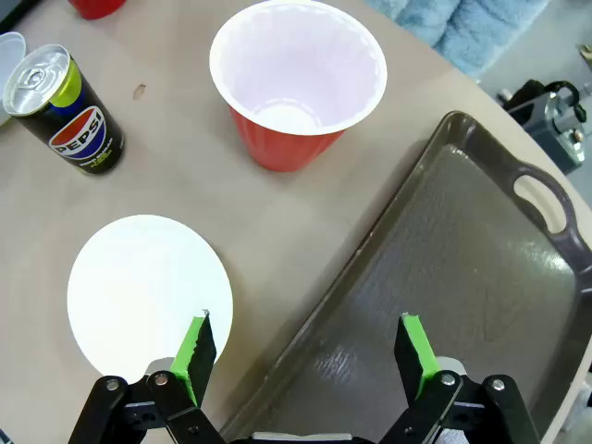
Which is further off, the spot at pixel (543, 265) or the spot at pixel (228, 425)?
spot at pixel (543, 265)

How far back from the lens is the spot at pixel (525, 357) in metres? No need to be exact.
0.26

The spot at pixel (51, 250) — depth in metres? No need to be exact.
0.22

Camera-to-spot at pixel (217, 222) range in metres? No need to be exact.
0.25

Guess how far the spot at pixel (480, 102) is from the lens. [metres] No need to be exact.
0.30

